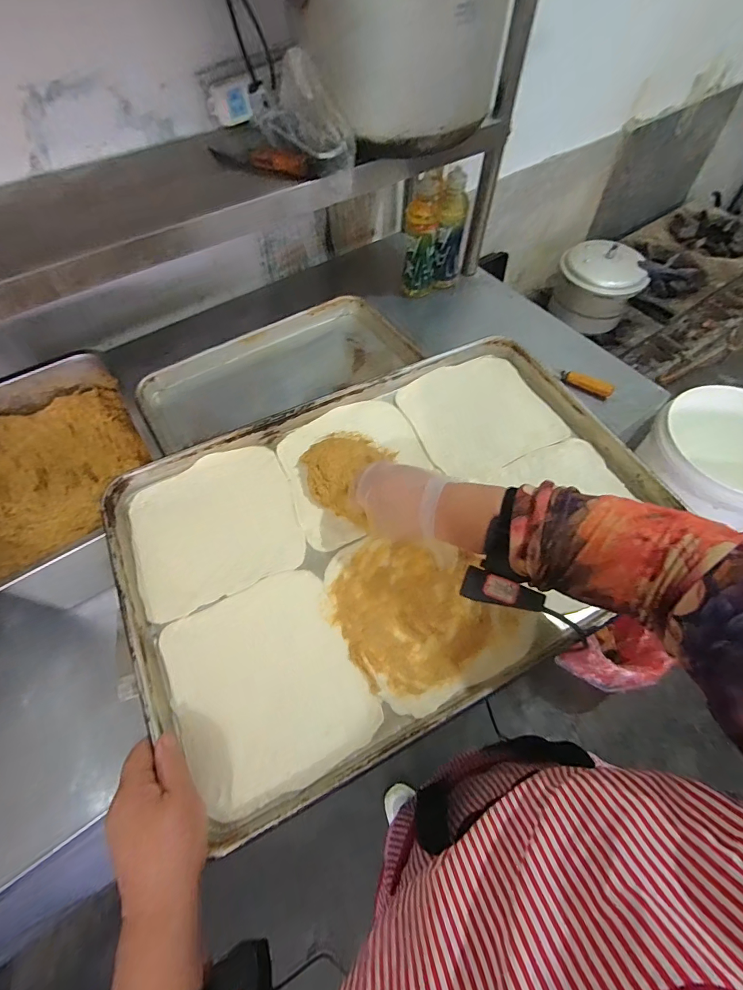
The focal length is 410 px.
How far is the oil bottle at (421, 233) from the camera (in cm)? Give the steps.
Endpoints: (426, 172), (414, 297)
Actual size: about 27.2 cm
Size in the image = sqrt((426 - 414)^2 + (297 - 172)^2) = 126 px
Depth = focal length * actual size / size in the image = 410 * 27.2 / 126 = 88.5 cm
